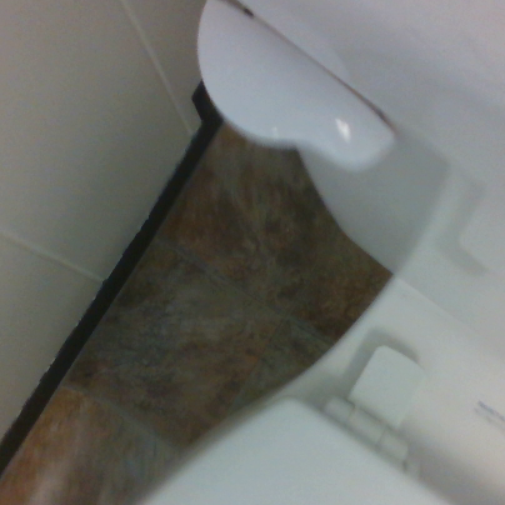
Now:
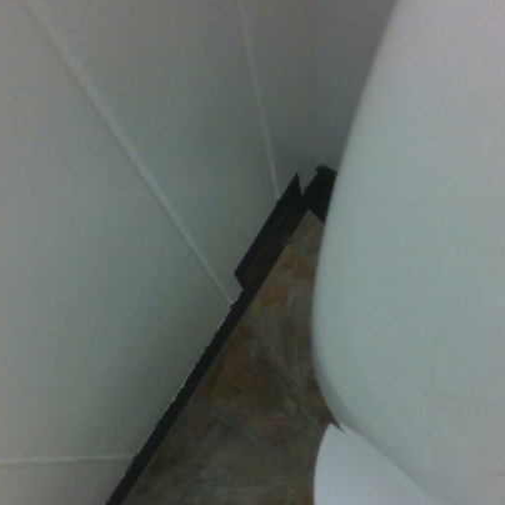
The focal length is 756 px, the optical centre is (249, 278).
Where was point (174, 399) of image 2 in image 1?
[140, 231]
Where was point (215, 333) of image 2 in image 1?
[178, 169]
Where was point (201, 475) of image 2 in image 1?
[168, 309]
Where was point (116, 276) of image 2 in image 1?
[74, 56]
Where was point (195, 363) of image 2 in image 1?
[159, 196]
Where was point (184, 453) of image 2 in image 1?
[151, 288]
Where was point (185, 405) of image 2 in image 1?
[152, 245]
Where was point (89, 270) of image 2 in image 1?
[47, 37]
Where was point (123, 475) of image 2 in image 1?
[93, 298]
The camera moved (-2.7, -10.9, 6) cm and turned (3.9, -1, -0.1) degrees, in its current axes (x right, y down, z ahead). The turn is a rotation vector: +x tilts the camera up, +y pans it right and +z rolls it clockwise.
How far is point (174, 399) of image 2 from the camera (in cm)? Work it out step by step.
Same point in image 1: (140, 231)
Lens distortion: small
Corrected for the turn = (140, 231) rotated by (-3.9, 1, 0.1) degrees = (154, 282)
Disparity in y = 282 - 399 = -117 px
Pixels from centre = 282 - 278 = 4 px
Depth = (focal length * move down - pixels from centre * move ahead) / disparity = (756 * (-10.9) - 4 * 6) / (-117) = (-8240.4 - 24) / (-117) = -8264.4 / (-117) = 70.6 cm
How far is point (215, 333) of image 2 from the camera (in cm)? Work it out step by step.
Same point in image 1: (178, 169)
Lens distortion: small
Corrected for the turn = (178, 169) rotated by (-3.9, 1, 0.1) degrees = (192, 221)
Disparity in y = 221 - 333 = -112 px
Pixels from centre = 221 - 278 = -57 px
Depth = (focal length * move down - pixels from centre * move ahead) / disparity = (756 * (-10.9) - (-57) * 6) / (-112) = (-8240.4 - (-342)) / (-112) = -7898.4 / (-112) = 70.5 cm
